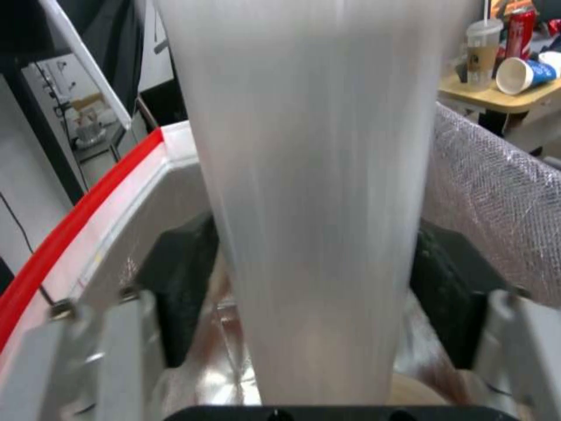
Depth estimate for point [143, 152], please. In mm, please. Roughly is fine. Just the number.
239
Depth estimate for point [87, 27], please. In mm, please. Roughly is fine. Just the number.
872
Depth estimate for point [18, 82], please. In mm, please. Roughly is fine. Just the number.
942
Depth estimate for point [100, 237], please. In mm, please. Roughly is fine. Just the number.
184
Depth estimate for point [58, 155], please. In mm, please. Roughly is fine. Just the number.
1064
